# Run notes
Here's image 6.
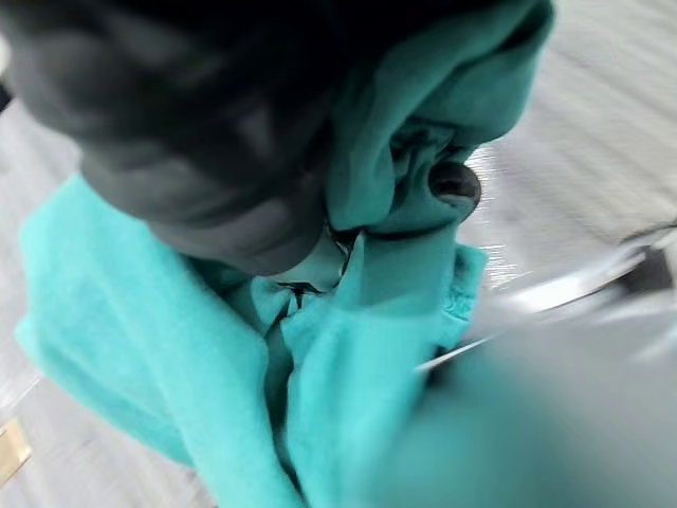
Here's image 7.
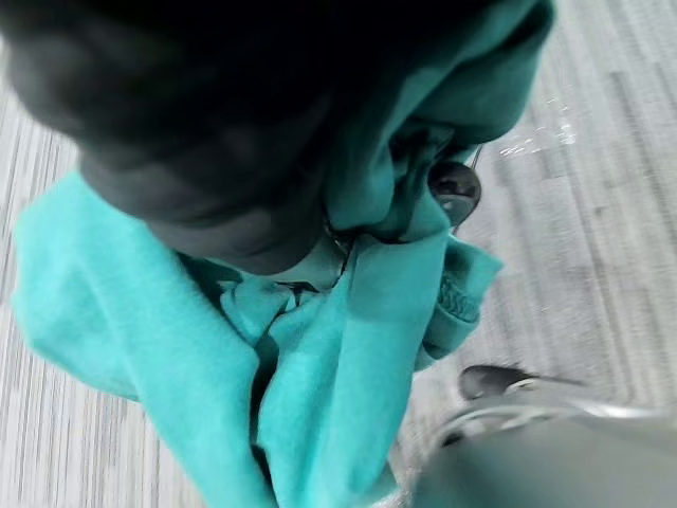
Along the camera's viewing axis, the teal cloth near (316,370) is 3.4 inches out.
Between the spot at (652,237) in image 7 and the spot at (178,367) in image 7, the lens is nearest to the spot at (178,367) in image 7.
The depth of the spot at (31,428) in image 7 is 29.5 inches.
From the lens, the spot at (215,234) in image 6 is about 2.8 inches away.
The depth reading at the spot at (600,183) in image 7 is 22.7 inches.
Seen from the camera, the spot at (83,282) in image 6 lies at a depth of 3.6 inches.
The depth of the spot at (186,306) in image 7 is 3.5 inches.
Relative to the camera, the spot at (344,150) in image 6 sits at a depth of 2.7 inches.
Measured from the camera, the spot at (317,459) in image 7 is 3.3 inches away.
